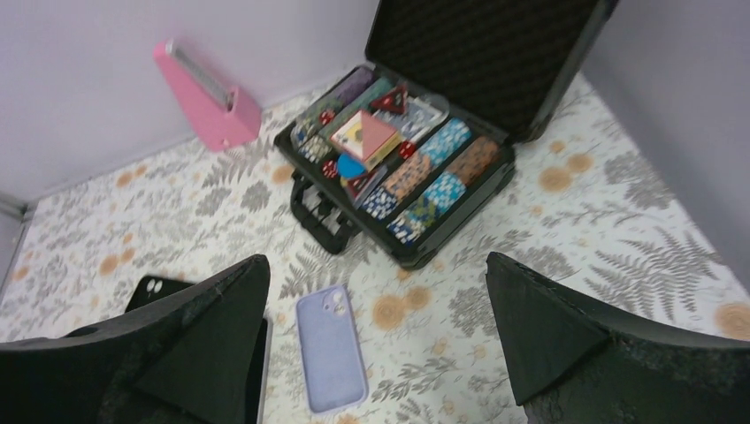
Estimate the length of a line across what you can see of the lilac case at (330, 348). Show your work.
True span ~ 7.6 cm
Opposite edges: (301, 355), (358, 343)
Span in the image = sqrt((358 - 301)**2 + (355 - 343)**2) = 58 px
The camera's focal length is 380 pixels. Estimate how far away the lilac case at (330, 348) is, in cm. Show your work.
Depth = focal length * true span / span in the image = 380 * 7.6 / 58 = 49.8 cm
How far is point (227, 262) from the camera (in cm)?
60.0
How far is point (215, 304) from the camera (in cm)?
10.1
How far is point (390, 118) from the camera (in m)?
0.555
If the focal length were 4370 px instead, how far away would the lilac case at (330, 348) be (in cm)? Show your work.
Depth = focal length * true span / span in the image = 4370 * 7.6 / 58 = 572.6 cm
